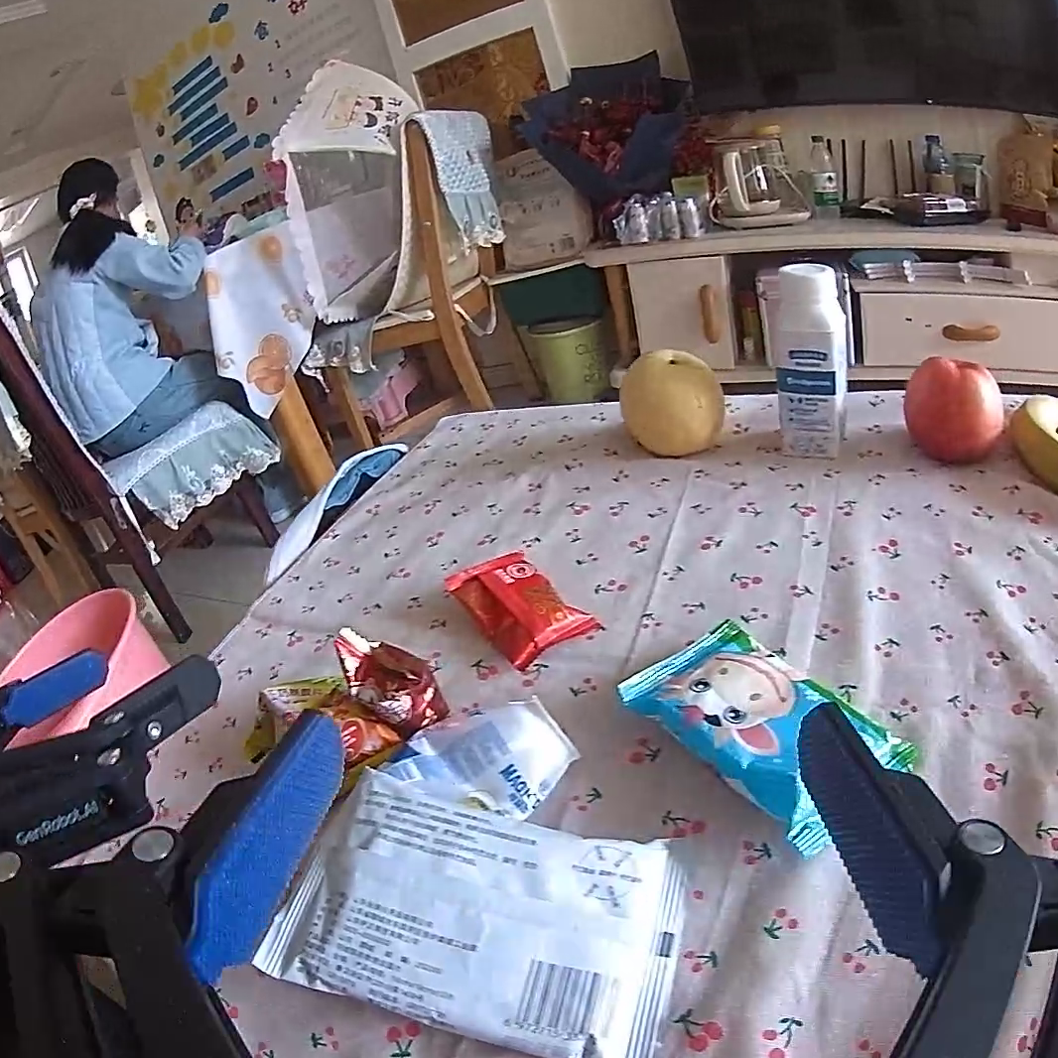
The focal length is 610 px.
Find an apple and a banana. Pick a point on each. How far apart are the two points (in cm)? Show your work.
Apple: at (673, 403), depth ≈ 42.7 cm
Banana: at (1037, 430), depth ≈ 32.8 cm
Gap in the image plane ≈ 25.0 cm
Depth gap = 42.7 − 32.8 = 9.9 cm
Distance = √(gap in the image plane² + depth gap²) = √(25.0² + 9.9²) = 26.9 cm
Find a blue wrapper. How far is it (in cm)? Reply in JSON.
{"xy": [728, 699], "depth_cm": 24.3}
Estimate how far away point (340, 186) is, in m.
1.318
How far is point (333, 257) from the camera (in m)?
1.266
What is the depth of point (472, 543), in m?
0.429
